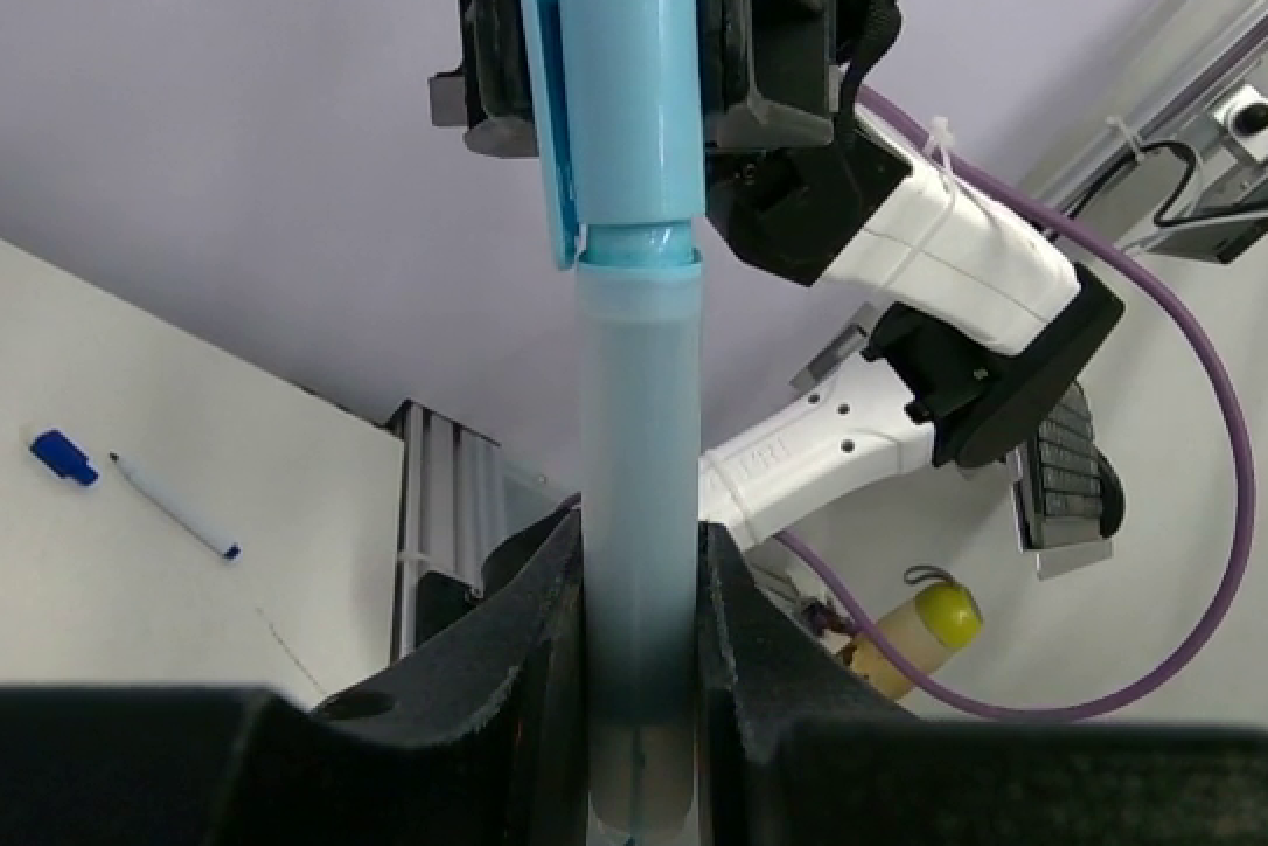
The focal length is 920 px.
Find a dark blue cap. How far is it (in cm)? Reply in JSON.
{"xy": [54, 447], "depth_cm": 48.0}
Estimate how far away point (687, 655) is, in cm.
8.9
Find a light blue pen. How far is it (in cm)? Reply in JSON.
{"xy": [216, 541], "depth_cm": 52.1}
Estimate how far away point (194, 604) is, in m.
0.485
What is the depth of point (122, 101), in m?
0.571
